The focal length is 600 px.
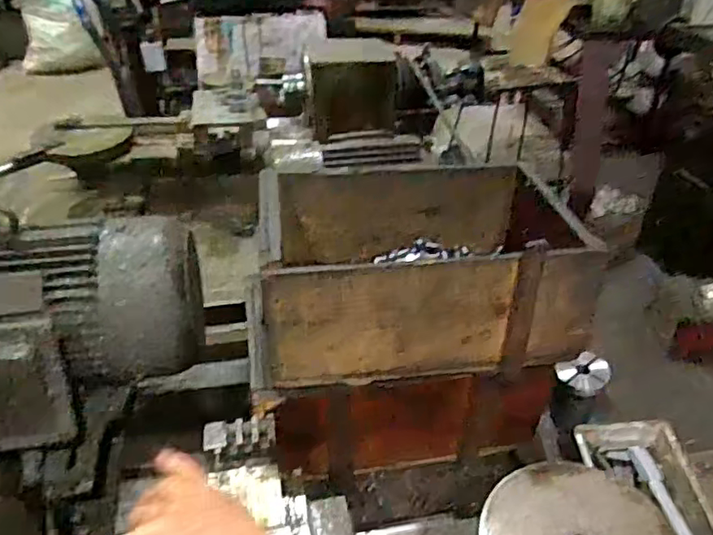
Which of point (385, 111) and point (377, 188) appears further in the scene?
point (385, 111)

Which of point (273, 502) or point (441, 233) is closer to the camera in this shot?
point (273, 502)

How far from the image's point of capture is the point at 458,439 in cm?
75.2

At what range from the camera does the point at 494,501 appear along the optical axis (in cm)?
56.9

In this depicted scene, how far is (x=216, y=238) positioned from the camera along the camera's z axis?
1.230m

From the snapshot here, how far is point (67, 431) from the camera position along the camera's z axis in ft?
2.097

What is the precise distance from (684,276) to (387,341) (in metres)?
2.183

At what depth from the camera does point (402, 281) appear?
1.970 ft

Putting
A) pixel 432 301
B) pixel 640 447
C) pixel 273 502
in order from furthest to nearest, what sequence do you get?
pixel 640 447 → pixel 432 301 → pixel 273 502

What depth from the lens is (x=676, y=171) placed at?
2.311 metres

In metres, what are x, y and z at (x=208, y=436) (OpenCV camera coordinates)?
(-0.144, 0.165, 0.596)

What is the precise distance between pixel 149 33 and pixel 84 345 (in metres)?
2.357

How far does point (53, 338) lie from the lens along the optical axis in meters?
0.611

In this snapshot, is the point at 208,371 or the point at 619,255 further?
the point at 619,255

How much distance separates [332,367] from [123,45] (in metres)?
2.472

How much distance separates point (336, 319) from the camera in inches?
24.09

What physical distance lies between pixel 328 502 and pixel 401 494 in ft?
0.629

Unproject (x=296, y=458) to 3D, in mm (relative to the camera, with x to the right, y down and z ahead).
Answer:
(-71, 227, 713)

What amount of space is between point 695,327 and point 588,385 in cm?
176.9

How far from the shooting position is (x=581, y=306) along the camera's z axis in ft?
2.118

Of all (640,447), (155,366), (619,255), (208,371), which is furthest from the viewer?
(619,255)

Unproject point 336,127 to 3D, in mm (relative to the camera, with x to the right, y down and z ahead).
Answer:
(-42, -314, 1364)

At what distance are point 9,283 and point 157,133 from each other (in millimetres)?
780
